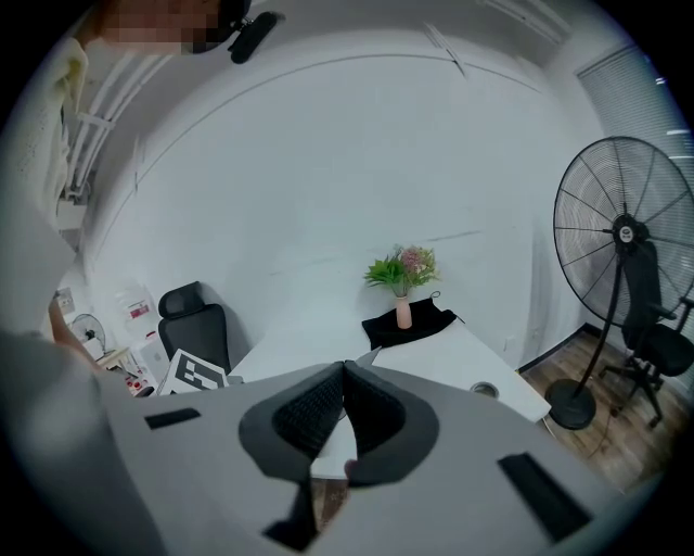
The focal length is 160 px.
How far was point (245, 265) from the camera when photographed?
2.325 ft

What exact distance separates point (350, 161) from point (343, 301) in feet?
1.964

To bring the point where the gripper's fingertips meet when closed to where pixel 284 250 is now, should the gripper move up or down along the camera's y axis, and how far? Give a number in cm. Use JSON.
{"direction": "up", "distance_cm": 18.6}

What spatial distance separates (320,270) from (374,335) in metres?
0.343

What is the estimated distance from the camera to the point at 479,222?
59.8cm

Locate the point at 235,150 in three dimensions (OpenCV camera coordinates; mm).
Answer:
(-544, -642, 587)

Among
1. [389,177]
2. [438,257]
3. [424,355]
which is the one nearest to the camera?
[424,355]

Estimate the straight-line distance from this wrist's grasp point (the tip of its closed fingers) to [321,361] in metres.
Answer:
0.464

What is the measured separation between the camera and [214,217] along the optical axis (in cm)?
66.5

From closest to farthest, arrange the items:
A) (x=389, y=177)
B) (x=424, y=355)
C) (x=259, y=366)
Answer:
1. (x=424, y=355)
2. (x=259, y=366)
3. (x=389, y=177)

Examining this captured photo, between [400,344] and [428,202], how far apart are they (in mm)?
571

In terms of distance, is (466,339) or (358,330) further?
(358,330)

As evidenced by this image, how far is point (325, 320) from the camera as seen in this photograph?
0.741 m

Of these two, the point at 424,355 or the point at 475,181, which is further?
the point at 475,181

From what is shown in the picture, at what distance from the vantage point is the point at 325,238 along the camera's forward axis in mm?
664

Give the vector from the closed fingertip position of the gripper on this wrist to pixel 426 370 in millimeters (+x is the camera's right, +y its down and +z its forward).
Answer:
(216, 182, 264)

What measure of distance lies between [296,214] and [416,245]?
52.3 centimetres

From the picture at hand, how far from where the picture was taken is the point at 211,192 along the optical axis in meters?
0.637

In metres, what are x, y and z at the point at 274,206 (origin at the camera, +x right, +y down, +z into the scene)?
(-0.311, -0.322, 0.645)

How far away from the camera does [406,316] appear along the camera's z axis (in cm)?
58.7

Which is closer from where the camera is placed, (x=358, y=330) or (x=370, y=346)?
(x=370, y=346)

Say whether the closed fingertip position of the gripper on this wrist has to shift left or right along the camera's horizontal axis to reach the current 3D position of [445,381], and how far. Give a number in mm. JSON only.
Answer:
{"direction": "right", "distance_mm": 241}

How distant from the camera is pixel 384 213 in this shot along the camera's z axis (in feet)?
2.060

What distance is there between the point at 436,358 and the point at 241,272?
86.7 cm

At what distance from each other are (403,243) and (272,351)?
0.708 m

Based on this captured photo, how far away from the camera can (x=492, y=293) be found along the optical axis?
0.658 metres

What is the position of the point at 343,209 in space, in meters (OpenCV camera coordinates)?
(-0.013, -0.292, 0.634)
